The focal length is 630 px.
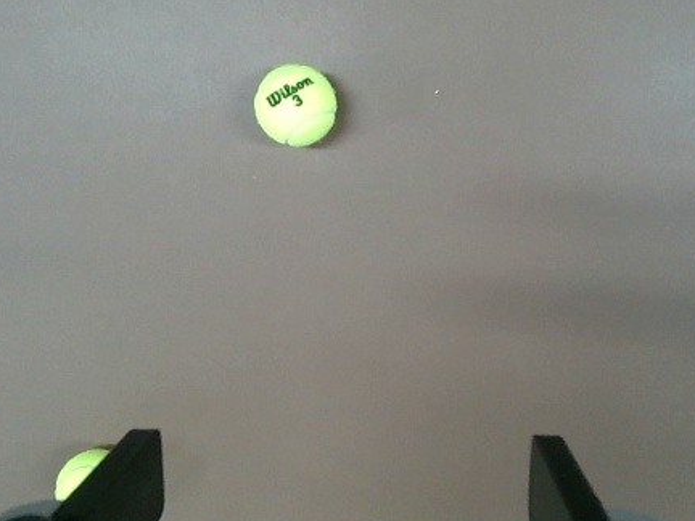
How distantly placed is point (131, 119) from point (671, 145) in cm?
49.5

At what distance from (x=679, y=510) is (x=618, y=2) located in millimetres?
503

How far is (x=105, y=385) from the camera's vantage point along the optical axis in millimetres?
646

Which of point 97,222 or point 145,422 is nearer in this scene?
point 97,222

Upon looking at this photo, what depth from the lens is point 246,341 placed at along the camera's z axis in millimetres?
622

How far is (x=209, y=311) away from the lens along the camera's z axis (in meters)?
0.618

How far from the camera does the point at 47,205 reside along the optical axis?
0.608 metres

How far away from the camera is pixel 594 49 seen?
0.530m

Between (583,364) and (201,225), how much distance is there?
0.390 m

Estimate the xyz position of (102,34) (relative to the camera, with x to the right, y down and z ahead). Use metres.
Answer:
(-0.221, -0.204, 0.566)

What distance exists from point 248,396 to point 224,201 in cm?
19.6

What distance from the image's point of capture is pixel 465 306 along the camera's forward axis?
0.594m

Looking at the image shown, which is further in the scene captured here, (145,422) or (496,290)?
(145,422)

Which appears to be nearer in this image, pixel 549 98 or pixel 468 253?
pixel 549 98

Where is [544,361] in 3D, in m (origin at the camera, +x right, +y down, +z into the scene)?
(0.192, 0.098, 0.599)

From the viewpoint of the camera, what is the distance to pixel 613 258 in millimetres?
571

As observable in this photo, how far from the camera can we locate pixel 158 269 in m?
0.613
